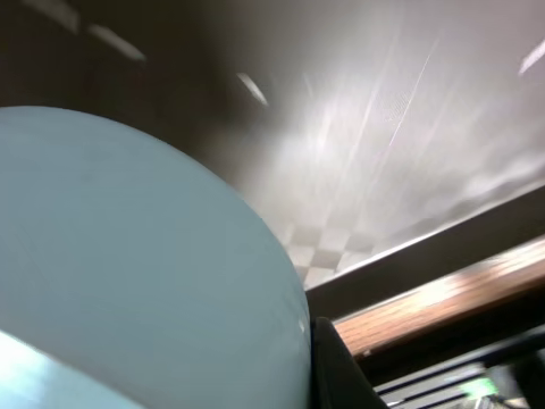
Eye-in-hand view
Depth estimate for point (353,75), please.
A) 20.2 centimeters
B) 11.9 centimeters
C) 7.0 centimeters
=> B)
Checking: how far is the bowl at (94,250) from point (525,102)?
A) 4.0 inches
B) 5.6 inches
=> B)
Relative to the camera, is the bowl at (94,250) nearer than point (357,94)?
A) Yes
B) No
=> A)
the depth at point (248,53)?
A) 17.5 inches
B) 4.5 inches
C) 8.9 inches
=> B)
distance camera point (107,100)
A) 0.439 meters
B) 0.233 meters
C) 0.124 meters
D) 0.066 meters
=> C)
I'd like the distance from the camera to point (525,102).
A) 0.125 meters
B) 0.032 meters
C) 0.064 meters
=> A)
